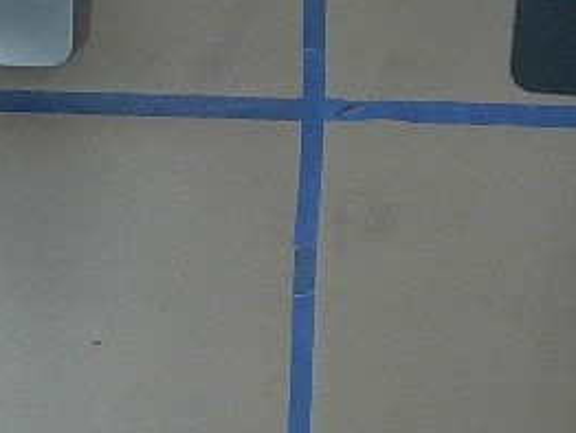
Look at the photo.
Next, the distance between the point at x=333, y=335 and the point at x=447, y=203. [inches] Number only.
3
Estimate the camera's range to the point at x=506, y=269. [inches] Number only.
18
What's the z-distance of the point at x=341, y=187 from the camera in inches? Number only.
18
please estimate depth for the point at x=319, y=159
[inches] Number only.
18
Determine the distance from the point at x=489, y=157 to the point at x=319, y=159. [inches] Number only.
3
From the camera, how far is the point at x=333, y=335 in inches? Number only.
19
The point at x=447, y=203 is less than 29 in from camera, true? Return a boolean.
True
Are the camera and the point at x=489, y=157 less than 30 in apart? Return a boolean.
True
